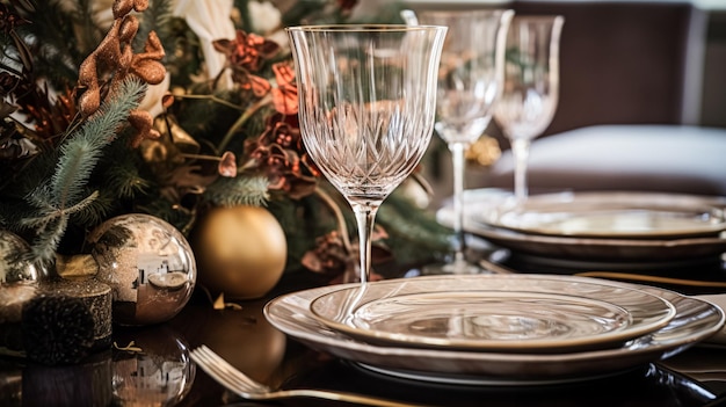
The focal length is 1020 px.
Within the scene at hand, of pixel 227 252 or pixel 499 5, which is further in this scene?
pixel 499 5

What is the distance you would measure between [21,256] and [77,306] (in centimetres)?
7

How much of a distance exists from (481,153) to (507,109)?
2.30ft

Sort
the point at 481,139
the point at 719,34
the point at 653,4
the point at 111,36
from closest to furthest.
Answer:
1. the point at 111,36
2. the point at 481,139
3. the point at 653,4
4. the point at 719,34

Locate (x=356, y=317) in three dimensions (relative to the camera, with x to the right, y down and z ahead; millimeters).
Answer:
(-4, 73, 661)

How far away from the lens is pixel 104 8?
36.9 inches

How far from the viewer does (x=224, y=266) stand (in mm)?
836

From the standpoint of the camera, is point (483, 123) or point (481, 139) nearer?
point (483, 123)

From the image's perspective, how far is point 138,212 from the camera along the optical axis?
0.83 meters

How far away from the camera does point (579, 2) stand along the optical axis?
3295 millimetres

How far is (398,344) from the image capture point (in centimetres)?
60

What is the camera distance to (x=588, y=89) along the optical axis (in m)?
3.30

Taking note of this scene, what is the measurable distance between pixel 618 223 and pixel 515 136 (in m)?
0.30

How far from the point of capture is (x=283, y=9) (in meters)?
1.14

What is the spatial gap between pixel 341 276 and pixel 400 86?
0.28 metres

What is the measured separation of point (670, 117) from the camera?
3.28m

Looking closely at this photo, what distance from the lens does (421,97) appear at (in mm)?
742

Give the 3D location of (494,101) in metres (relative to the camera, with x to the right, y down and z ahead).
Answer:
(0.15, -0.12, 1.17)

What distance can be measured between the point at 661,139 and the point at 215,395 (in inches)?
91.7

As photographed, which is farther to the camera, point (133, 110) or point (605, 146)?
point (605, 146)

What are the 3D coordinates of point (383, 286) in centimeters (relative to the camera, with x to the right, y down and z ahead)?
(1, 6, 73)

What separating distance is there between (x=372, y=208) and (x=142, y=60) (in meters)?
0.20

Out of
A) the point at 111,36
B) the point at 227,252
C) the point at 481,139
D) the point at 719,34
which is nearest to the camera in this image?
the point at 111,36
